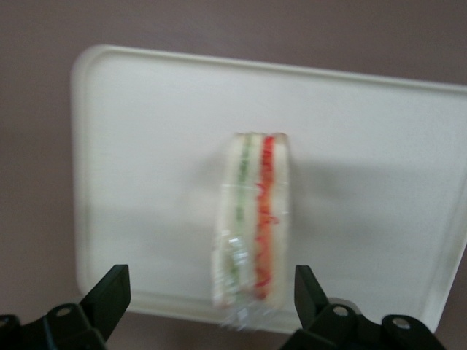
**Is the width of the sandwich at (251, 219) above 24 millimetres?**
yep

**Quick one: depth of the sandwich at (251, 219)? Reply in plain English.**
About 203 millimetres from the camera.

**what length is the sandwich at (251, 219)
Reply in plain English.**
Probably 139 millimetres.

